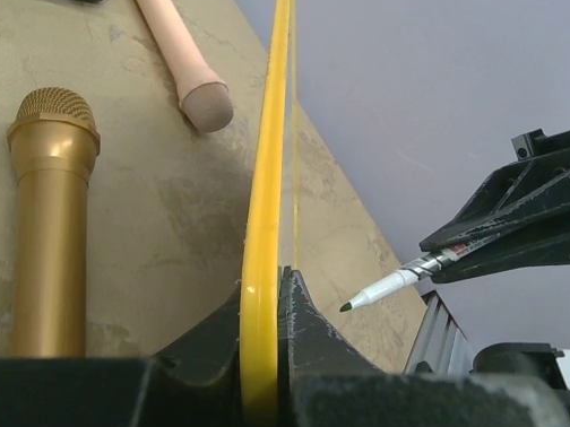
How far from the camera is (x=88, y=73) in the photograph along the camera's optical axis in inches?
14.10

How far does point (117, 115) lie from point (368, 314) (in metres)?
0.342

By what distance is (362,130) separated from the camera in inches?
27.79

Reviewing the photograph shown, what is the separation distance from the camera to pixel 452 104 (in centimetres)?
64.2

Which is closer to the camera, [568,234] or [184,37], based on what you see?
[568,234]

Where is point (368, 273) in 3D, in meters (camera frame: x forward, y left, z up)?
(0.571, -0.108, -0.078)

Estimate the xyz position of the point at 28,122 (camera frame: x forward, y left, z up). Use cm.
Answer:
(24.7, 14.2, 5.1)

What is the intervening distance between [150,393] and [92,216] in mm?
276

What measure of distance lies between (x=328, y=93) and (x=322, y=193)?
214 millimetres

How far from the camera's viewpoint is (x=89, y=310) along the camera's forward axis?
0.847 ft

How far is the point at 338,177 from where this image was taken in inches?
26.12

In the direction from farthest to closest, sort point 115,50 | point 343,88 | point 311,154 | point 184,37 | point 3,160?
point 343,88 → point 311,154 → point 184,37 → point 115,50 → point 3,160

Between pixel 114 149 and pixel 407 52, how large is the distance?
48.5cm

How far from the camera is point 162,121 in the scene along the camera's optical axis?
40.2cm

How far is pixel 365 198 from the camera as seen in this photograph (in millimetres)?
726

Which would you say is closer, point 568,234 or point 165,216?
point 568,234

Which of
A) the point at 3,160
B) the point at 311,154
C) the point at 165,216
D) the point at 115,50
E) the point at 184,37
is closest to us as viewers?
the point at 3,160

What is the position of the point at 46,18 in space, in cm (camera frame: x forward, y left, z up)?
(35.4, 19.0, 15.6)

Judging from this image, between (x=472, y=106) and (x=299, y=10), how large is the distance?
0.314 m

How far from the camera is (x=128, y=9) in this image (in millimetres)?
452

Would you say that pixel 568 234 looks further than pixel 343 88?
No

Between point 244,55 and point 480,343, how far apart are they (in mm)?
578

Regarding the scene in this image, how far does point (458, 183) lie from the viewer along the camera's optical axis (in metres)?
0.661
